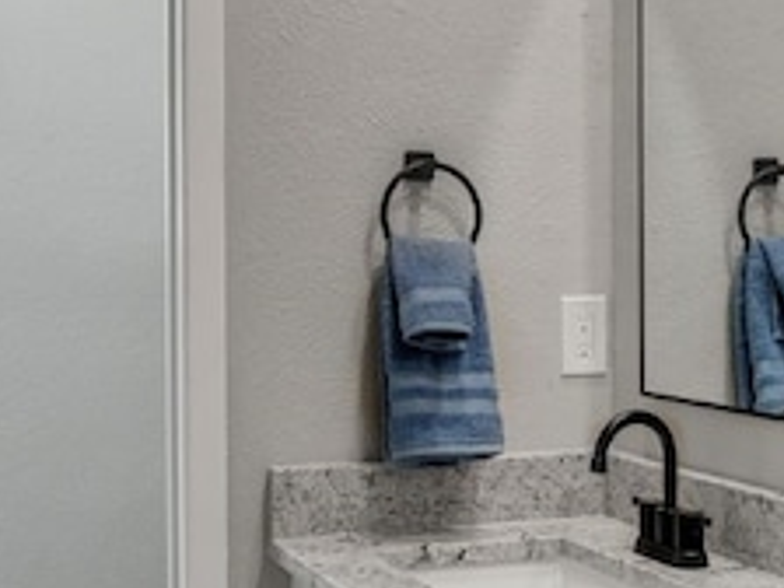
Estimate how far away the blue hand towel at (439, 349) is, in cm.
256.2
